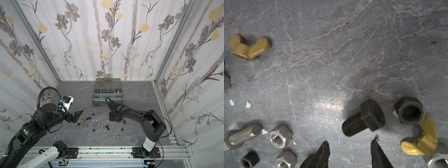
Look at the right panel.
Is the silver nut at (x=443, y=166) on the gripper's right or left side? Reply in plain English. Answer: Right, as far as I can tell.
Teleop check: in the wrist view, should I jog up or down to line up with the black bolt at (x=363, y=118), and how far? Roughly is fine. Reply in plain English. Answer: I'd say 1 inch up.
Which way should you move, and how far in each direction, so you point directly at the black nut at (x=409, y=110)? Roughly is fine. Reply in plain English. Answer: Adjust 2 inches to the right and 1 inch up.
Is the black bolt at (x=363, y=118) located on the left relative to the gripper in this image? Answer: no
